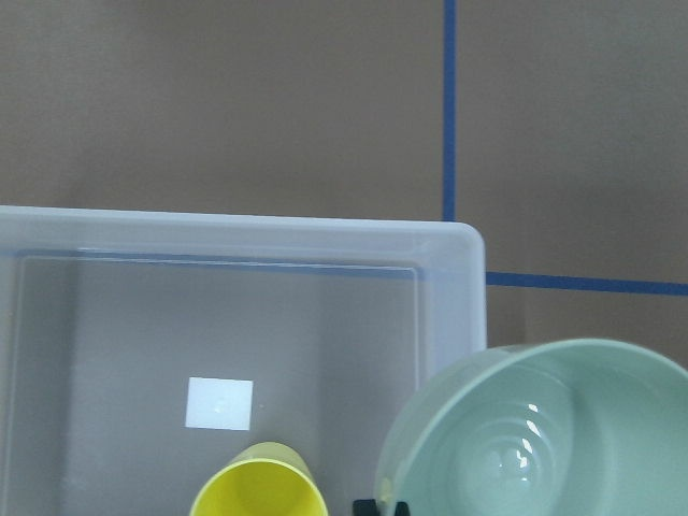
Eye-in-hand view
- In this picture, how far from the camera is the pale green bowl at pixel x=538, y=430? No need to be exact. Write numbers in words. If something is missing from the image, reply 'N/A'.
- Two hundred fourteen millimetres
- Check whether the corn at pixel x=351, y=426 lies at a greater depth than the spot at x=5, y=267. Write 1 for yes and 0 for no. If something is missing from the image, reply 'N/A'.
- N/A
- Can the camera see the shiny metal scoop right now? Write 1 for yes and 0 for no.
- 0
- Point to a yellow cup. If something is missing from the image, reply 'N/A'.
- x=260, y=486
